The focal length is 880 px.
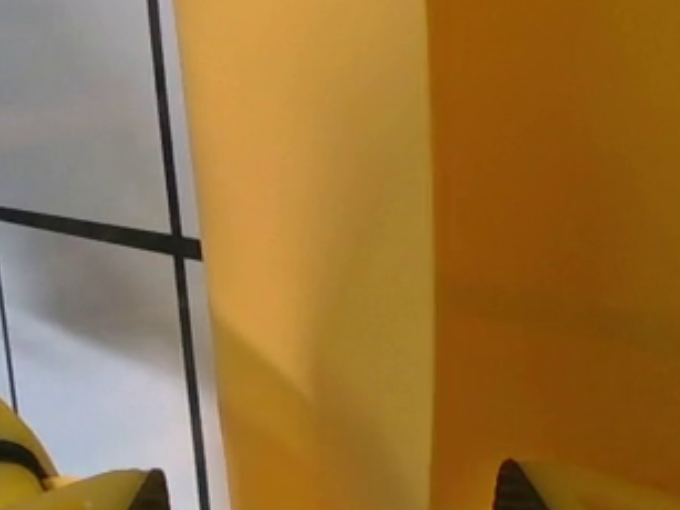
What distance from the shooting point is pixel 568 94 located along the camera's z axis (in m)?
0.088

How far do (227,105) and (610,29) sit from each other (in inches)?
2.65

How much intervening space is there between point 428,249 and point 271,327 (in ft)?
0.127

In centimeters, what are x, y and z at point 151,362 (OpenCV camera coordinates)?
(-3.7, 2.1, 17.3)

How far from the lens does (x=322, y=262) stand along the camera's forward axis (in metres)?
0.123

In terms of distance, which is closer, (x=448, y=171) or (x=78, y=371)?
(x=448, y=171)

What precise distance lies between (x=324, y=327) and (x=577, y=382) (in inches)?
1.63

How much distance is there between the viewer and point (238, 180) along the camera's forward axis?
0.136m

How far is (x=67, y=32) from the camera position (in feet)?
0.578

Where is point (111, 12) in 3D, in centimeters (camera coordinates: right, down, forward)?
(-4.3, -4.5, 16.0)

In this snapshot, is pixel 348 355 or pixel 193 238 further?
pixel 193 238

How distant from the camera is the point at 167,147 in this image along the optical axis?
6.04 inches

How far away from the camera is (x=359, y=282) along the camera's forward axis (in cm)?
11.8

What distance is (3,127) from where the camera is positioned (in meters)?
0.213

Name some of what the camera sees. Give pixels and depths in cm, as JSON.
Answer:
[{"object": "sheet", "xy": [492, 92], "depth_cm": 9.4}]

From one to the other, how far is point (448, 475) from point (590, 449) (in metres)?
0.022

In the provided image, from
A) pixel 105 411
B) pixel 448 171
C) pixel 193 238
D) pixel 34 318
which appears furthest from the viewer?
pixel 34 318

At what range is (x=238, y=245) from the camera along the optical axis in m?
0.140
